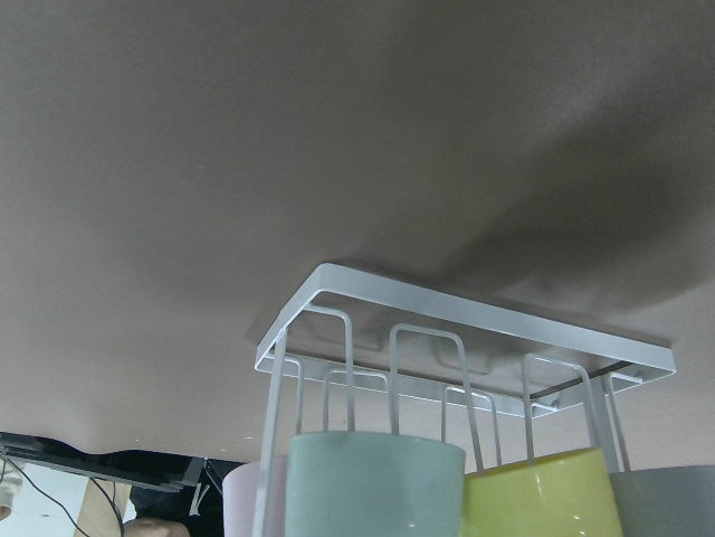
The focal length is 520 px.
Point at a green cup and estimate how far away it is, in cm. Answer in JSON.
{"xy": [355, 483], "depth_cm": 18.5}
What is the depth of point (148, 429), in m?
0.588
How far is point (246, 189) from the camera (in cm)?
20.1
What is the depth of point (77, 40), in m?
0.146
